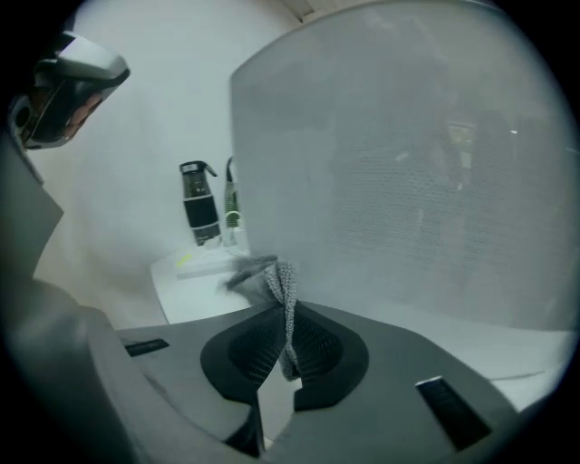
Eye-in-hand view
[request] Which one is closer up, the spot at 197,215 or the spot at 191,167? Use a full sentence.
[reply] Between the spot at 197,215 and the spot at 191,167, the one that comes first in depth is the spot at 191,167.
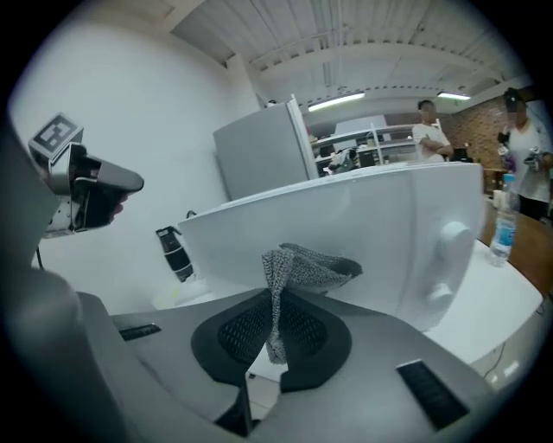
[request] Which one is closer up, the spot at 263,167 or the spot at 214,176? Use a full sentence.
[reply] Between the spot at 263,167 and the spot at 214,176, the one that comes first in depth is the spot at 263,167.
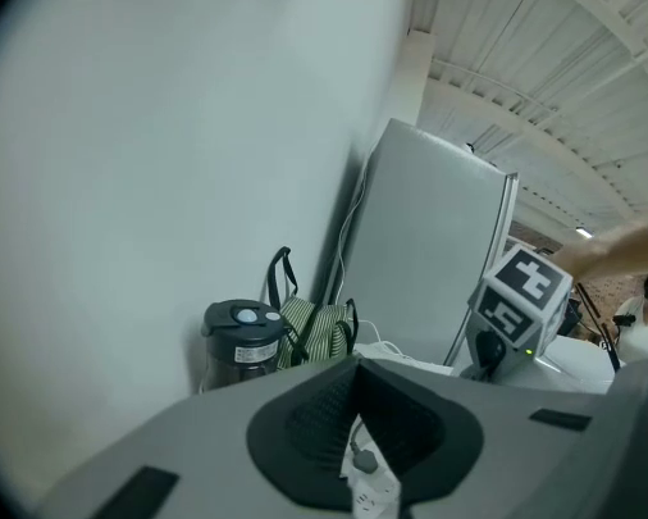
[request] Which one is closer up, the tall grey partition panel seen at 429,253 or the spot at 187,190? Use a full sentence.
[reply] Between the tall grey partition panel seen at 429,253 and the spot at 187,190, the one that comes first in depth is the spot at 187,190.
